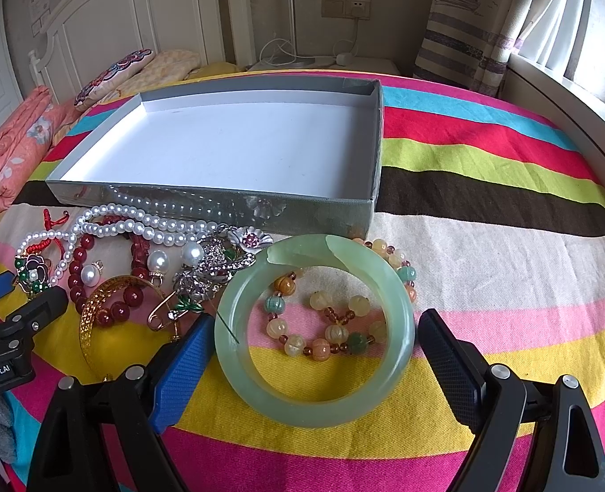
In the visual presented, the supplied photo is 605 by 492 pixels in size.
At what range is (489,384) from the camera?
0.195ft

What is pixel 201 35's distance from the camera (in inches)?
31.27

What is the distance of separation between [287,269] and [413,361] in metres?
0.07

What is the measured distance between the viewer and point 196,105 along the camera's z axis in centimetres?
26.5

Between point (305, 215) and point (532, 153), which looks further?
point (532, 153)

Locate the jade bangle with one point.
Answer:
(315,328)

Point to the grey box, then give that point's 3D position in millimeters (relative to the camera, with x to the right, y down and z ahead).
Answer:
(211,206), at (-49, -21, 140)

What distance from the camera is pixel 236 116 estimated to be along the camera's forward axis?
0.24 m

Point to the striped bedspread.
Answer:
[517, 262]

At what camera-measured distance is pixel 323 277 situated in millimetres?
131

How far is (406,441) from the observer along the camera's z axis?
84mm

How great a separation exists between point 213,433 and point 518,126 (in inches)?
15.80

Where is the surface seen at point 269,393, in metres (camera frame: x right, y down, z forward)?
(-0.012, 0.053, 0.088)

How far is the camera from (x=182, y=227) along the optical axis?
5.98 inches

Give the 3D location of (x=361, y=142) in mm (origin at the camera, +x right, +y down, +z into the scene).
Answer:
(44, -79, 195)

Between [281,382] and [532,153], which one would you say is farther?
[532,153]

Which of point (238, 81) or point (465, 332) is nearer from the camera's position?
point (465, 332)

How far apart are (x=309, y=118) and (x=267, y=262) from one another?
0.548 feet

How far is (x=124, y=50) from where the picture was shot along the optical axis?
81.2 centimetres

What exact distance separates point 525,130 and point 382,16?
82.4cm
